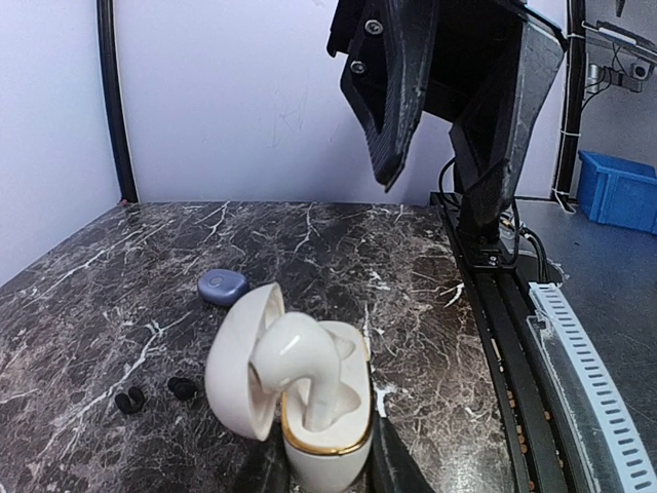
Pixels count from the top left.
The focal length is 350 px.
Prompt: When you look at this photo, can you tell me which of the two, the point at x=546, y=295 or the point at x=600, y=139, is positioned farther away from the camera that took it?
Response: That's the point at x=600, y=139.

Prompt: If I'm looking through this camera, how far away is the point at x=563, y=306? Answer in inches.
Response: Looks like 13.3 inches.

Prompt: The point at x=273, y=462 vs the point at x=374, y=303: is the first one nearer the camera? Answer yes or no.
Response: Yes.

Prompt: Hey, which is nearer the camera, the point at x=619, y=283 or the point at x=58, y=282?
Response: The point at x=619, y=283 is in front.

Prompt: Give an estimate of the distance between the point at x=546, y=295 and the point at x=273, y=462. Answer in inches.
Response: Estimated: 16.2 inches.

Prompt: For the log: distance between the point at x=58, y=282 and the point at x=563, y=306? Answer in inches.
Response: Looks like 27.1 inches.

